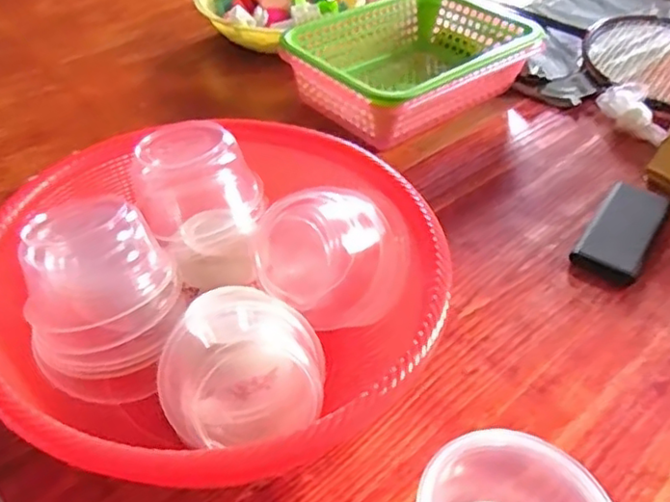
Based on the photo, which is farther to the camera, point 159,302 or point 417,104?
point 417,104

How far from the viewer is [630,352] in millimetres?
573

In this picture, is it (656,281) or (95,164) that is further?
(656,281)

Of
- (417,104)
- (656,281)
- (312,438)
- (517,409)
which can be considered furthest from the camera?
(417,104)

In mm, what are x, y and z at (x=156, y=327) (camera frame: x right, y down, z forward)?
(-133, 57, 474)

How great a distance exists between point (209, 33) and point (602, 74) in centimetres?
58.9

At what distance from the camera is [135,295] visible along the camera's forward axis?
1.538 feet

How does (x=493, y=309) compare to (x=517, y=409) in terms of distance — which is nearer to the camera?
(x=517, y=409)

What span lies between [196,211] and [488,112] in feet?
1.584

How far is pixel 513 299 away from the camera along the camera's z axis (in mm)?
617

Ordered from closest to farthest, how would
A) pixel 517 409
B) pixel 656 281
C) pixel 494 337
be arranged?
pixel 517 409, pixel 494 337, pixel 656 281

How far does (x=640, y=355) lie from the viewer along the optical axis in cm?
57.1

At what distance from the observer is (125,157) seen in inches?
22.39

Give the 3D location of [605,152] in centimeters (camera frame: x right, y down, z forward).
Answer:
(33.5, -12.2, 81.3)

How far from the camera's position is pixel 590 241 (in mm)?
658

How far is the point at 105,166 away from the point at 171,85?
1.319 feet

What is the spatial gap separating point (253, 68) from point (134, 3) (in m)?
0.335

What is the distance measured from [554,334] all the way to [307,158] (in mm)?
274

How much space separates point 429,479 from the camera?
40.7 centimetres

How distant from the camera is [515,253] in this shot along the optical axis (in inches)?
26.01

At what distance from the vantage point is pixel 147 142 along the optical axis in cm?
55.1

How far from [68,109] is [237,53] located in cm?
26.9

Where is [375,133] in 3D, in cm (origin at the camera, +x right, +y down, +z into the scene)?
(4.7, -13.9, 75.9)
